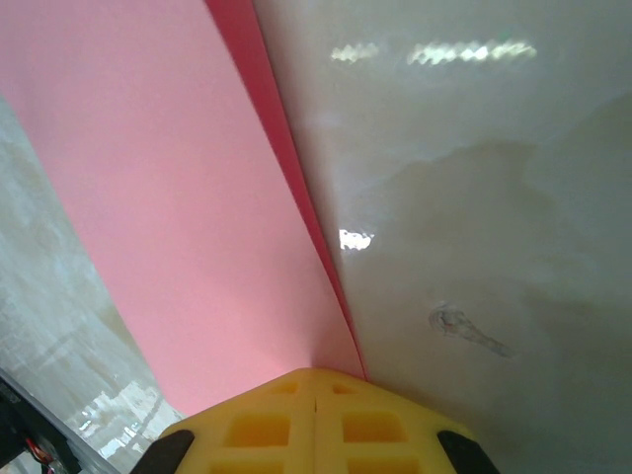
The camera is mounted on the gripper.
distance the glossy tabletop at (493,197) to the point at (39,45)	112 mm
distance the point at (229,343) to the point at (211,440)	47 mm
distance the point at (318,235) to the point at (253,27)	36 mm
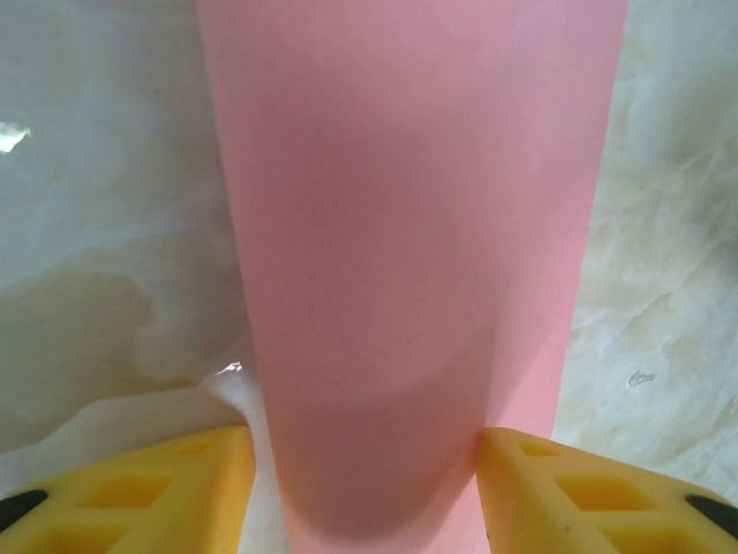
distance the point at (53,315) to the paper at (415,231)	61 mm
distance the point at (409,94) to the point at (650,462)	178 mm
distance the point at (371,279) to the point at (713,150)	102 mm
